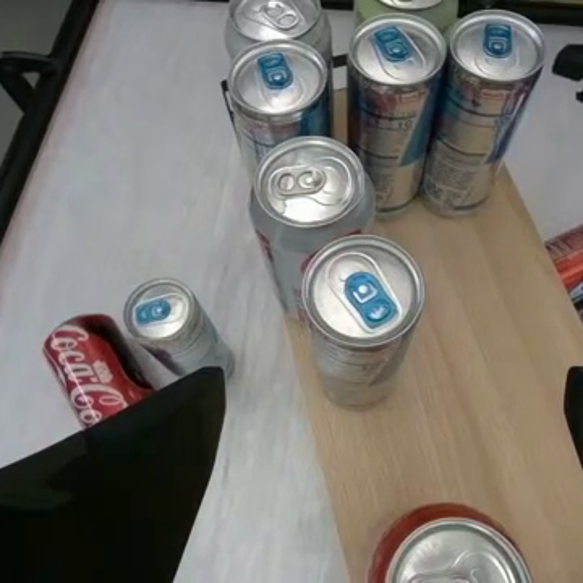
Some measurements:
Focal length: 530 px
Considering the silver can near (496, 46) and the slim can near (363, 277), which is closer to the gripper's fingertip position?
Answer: slim can
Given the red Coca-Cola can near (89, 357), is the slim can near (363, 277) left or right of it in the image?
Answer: right
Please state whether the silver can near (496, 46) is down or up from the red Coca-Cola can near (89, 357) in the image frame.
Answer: up
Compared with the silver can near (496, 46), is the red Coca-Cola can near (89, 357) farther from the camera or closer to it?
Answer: farther
